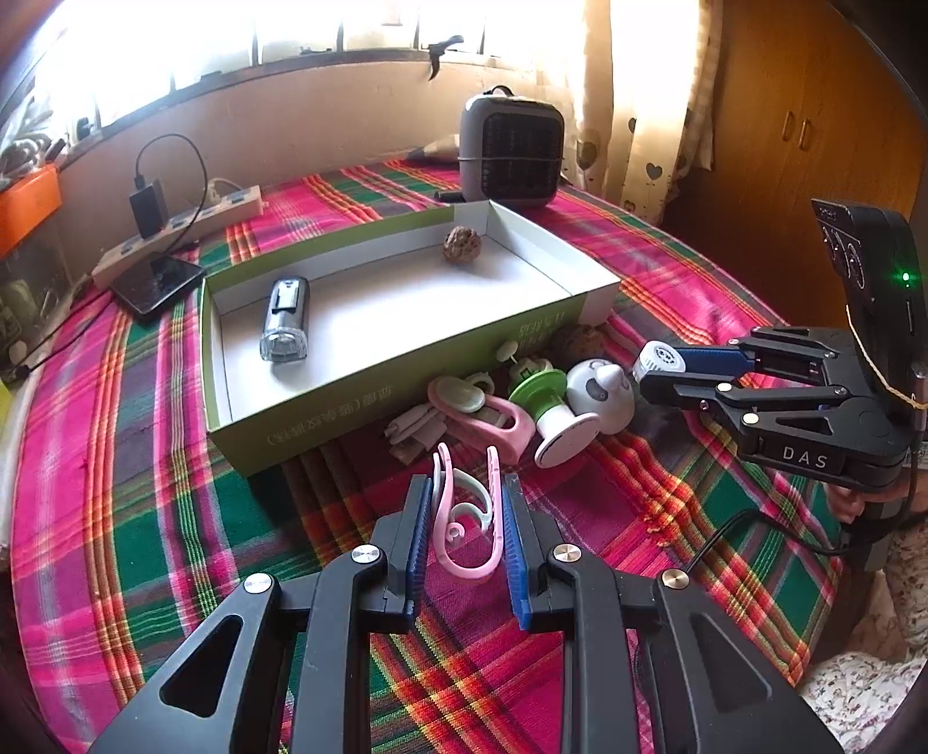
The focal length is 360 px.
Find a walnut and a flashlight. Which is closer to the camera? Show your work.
Walnut: pixel (463, 245), depth ≈ 24.7 cm
Flashlight: pixel (285, 319), depth ≈ 17.7 cm
Compare the depths: 17.7 < 24.7
Answer: flashlight
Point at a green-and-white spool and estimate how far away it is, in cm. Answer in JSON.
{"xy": [548, 406], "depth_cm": 15.2}
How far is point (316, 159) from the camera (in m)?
0.463
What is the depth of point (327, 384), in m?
0.131
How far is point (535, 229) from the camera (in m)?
0.249
